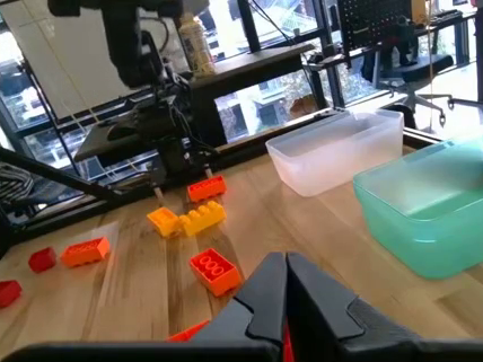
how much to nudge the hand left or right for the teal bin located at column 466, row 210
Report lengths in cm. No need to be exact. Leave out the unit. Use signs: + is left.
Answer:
-15
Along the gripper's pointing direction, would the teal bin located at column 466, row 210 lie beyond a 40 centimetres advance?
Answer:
No
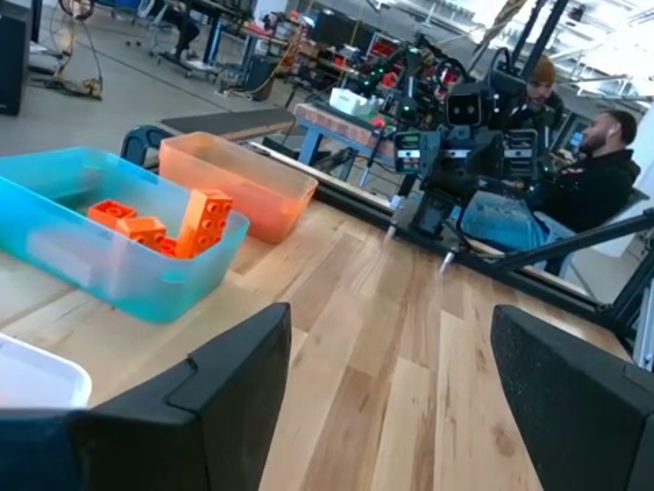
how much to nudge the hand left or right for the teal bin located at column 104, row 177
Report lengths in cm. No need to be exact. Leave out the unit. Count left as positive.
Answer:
+27
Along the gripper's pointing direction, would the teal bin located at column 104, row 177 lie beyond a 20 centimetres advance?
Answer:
Yes
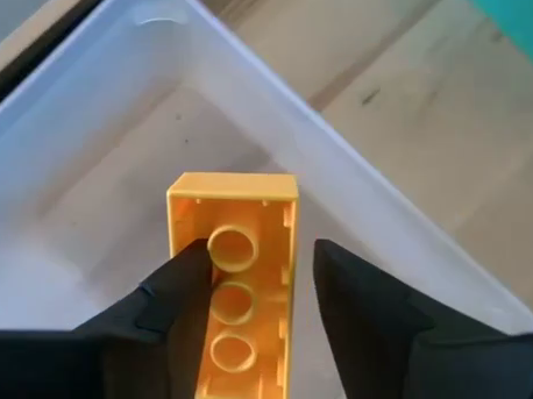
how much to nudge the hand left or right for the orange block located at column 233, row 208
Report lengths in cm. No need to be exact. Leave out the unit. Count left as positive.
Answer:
+1
